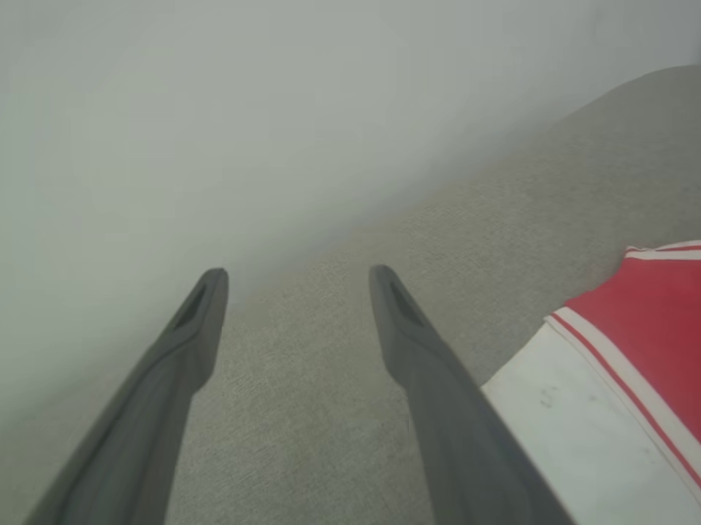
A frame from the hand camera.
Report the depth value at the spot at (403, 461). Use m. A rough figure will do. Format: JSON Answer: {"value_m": 0.21}
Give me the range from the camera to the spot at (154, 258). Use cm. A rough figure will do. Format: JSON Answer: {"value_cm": 42}
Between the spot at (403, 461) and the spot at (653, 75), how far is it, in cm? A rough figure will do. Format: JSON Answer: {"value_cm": 62}
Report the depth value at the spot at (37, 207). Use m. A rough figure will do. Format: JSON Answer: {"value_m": 0.32}
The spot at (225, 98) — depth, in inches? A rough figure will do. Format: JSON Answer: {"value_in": 14}
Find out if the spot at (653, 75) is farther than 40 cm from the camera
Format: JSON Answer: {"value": true}
